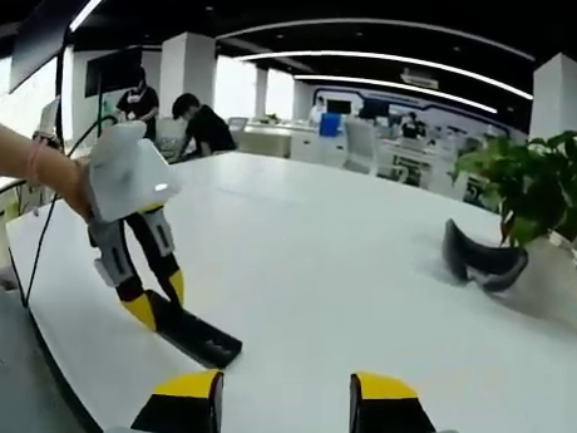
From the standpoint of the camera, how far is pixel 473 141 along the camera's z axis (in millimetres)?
2580

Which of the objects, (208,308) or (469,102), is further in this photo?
(469,102)

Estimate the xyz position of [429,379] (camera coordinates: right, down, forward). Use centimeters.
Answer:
(14.7, 16.2, 20.5)

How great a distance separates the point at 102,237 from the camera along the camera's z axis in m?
0.193

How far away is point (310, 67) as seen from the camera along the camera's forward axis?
16.895 feet

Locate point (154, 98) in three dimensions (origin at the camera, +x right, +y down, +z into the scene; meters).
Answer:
(-1.346, -1.249, 2.279)

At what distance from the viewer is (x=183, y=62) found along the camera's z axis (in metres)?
3.239

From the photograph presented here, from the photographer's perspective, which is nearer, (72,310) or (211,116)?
(72,310)

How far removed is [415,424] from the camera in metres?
0.056

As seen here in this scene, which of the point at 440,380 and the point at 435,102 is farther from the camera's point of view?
the point at 435,102

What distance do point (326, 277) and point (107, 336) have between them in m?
0.300

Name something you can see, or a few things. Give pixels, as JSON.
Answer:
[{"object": "potted plant", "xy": [538, 187]}]

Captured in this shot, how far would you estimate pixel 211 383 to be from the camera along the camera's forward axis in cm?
8.4

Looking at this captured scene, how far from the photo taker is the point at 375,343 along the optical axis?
25.6cm

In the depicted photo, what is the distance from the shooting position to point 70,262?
333mm

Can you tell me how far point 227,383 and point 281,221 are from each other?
376mm

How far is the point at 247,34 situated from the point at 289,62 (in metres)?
1.588

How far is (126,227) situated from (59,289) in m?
0.216
